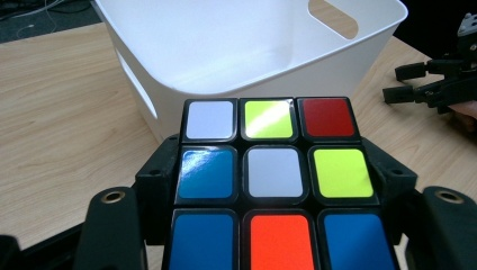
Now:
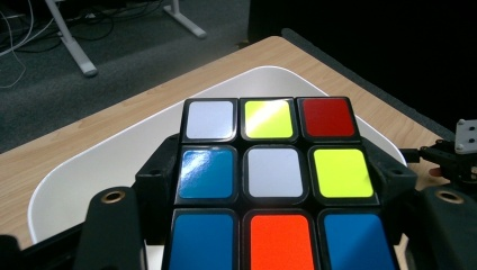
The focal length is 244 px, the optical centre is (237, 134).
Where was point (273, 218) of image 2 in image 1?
moved
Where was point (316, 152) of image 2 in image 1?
moved
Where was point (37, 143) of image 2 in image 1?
[77, 31]
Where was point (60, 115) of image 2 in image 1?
hidden
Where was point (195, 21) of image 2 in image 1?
out of view
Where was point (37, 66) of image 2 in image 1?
[67, 25]
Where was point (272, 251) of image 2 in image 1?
moved
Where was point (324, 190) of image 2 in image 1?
moved
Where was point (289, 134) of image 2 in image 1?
moved
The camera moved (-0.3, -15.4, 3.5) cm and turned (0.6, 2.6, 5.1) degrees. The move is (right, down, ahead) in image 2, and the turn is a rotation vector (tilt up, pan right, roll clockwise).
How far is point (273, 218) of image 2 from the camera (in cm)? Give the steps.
In image 1: it moved, so can't triangulate
Estimated depth ≈ 6.9 cm
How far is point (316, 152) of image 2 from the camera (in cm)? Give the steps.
In image 1: it moved, so can't triangulate
Estimated depth ≈ 8.1 cm
